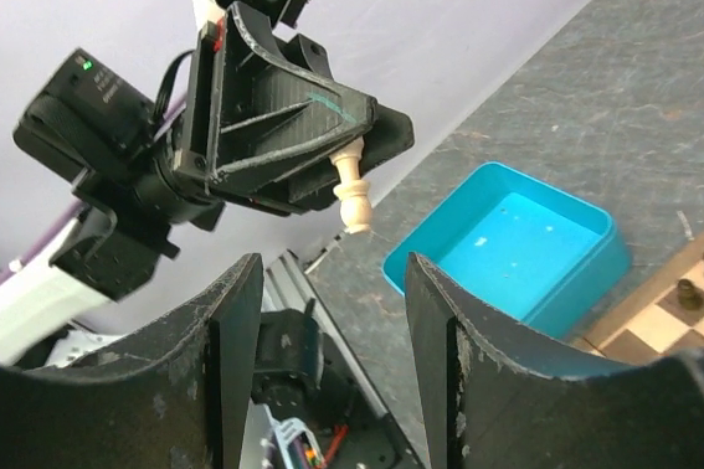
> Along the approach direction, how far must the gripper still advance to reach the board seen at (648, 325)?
Roughly 8.3 cm ahead of the tips.
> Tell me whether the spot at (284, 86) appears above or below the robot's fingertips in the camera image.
In the camera image, the spot at (284, 86) is above the robot's fingertips.
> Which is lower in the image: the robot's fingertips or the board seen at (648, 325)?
In the image, the board seen at (648, 325) appears lower than the robot's fingertips.
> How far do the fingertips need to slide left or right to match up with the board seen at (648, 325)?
Roughly 24.5 cm to the right for the board seen at (648, 325).
